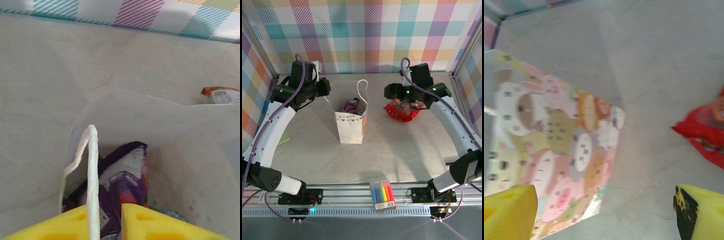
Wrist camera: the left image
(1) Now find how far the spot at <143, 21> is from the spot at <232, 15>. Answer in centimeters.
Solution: 21.6 cm
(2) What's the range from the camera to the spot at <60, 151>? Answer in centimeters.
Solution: 41.6 cm
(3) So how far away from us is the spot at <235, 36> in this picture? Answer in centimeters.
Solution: 68.2 cm
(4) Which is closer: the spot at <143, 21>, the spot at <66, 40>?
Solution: The spot at <66, 40>
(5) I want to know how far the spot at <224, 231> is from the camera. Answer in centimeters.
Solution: 24.8 cm
